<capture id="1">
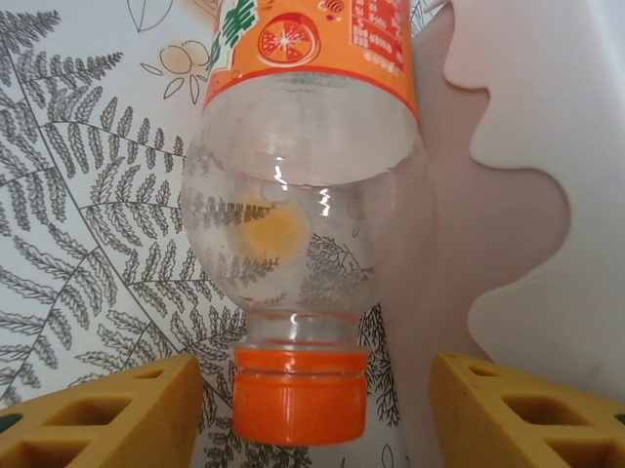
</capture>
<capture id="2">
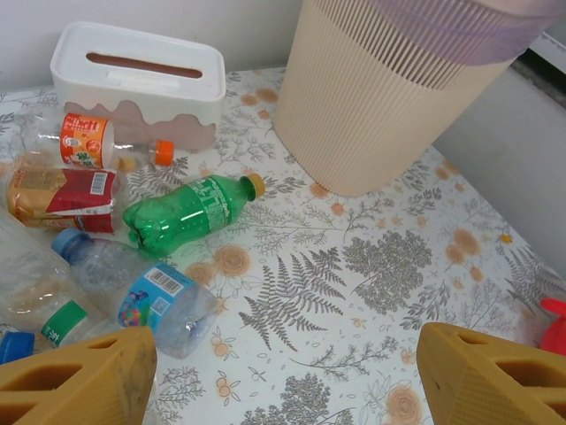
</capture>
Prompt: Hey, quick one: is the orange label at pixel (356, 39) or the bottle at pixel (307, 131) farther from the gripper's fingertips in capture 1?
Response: the orange label

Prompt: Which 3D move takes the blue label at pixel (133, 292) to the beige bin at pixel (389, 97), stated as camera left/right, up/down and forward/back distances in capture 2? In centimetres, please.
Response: right by 23.6 centimeters, up by 18.6 centimeters and forward by 8.3 centimeters

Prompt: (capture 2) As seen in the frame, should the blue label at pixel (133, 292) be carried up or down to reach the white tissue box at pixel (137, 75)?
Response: up

